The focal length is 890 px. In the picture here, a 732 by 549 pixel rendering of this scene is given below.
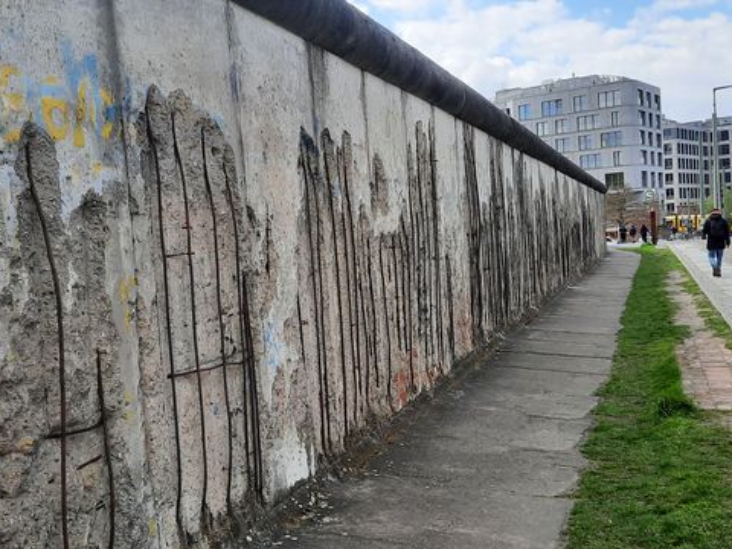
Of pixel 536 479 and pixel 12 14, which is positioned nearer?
pixel 12 14

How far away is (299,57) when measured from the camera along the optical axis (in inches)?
184

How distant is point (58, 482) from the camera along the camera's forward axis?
2.72 metres

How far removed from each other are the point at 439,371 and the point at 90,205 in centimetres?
465

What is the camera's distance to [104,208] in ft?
9.74

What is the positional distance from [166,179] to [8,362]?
42.5 inches

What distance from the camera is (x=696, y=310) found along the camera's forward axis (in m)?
12.4

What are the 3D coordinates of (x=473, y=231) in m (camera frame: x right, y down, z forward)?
(1.05, -0.43, 8.76)

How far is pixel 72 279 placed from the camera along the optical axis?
281 centimetres

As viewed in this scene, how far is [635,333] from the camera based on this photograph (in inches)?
416

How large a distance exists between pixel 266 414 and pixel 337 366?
1.01 meters

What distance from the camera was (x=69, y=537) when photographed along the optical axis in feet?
9.05

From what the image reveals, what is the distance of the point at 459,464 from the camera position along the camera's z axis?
5.17 meters

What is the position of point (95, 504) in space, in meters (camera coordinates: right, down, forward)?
(-0.88, 0.75, 2.88)

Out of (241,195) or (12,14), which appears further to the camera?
(241,195)

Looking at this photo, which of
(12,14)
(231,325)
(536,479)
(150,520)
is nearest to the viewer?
(12,14)

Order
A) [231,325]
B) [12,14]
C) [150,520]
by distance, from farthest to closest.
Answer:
[231,325], [150,520], [12,14]

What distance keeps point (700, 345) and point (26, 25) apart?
805 cm

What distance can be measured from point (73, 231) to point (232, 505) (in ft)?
4.92

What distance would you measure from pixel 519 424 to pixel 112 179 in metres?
3.94

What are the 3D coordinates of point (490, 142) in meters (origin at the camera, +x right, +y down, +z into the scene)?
(1.38, -1.47, 9.94)

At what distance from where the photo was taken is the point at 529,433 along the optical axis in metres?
5.94
